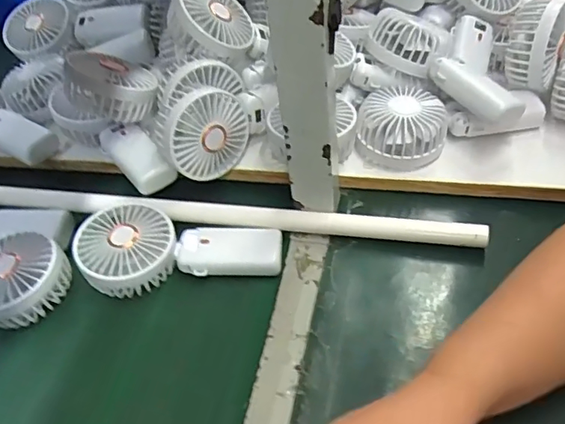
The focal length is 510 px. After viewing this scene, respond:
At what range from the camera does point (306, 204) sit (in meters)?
0.48

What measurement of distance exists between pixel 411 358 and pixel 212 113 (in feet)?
0.91

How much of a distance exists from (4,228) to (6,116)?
0.466 ft

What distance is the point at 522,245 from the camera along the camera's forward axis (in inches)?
18.04

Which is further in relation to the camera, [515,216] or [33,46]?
[33,46]

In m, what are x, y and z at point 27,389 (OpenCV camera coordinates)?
(-0.242, 0.169, 0.489)

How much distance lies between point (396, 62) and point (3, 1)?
656mm

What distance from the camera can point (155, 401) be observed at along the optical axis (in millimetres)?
520

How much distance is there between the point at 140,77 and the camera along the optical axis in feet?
1.70

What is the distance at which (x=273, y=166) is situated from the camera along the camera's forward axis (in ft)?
1.72

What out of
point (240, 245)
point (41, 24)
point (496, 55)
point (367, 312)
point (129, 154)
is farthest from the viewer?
point (41, 24)

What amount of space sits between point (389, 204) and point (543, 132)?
0.17 m

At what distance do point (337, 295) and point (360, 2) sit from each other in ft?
1.18

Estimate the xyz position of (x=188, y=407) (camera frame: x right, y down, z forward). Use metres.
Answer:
(-0.096, 0.202, 0.525)

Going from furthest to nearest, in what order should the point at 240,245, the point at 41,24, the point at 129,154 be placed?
1. the point at 41,24
2. the point at 129,154
3. the point at 240,245

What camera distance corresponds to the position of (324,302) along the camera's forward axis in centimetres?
42.9

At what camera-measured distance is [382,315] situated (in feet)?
1.36

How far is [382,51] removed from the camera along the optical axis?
1.706 feet

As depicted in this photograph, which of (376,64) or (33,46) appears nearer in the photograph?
(376,64)

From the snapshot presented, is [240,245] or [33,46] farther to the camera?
[33,46]

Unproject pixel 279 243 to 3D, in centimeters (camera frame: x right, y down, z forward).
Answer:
(-0.3, 2.9, 47.7)

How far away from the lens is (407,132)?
48.6 cm

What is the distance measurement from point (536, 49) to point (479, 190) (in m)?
0.15
